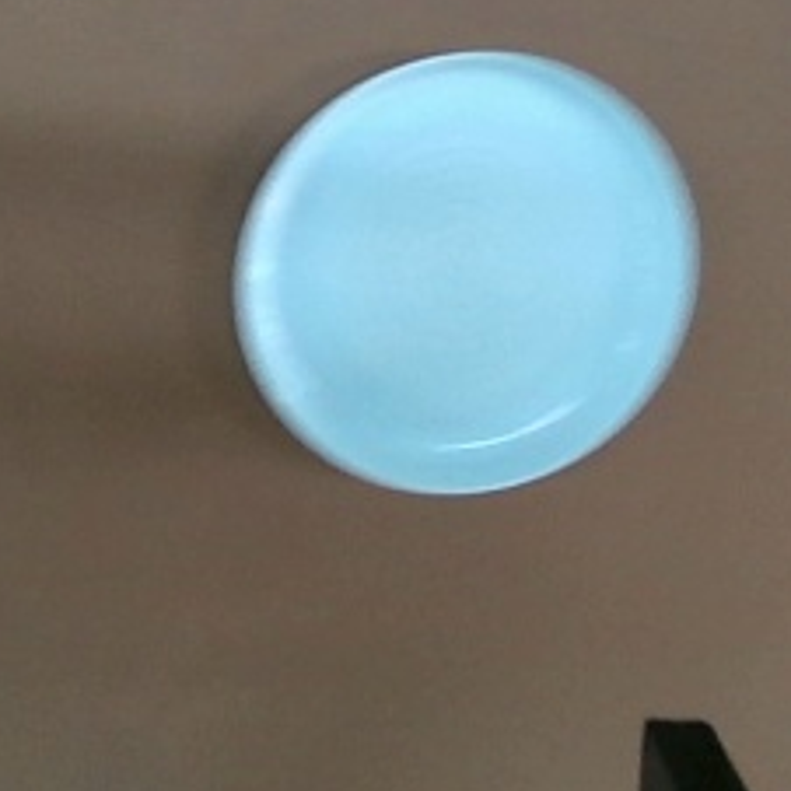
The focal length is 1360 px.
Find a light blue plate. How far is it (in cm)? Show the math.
Pixel: (463, 260)
Endpoints: (236, 273), (694, 273)
Size in pixels = 694 - 236 = 458 px
Actual size ≈ 18.9 cm
Depth = focal length · actual size / size in pixels = 1360 · 18.9 / 458 = 56.1 cm
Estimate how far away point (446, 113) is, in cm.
54.6
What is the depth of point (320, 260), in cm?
55.4
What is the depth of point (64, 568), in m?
0.573
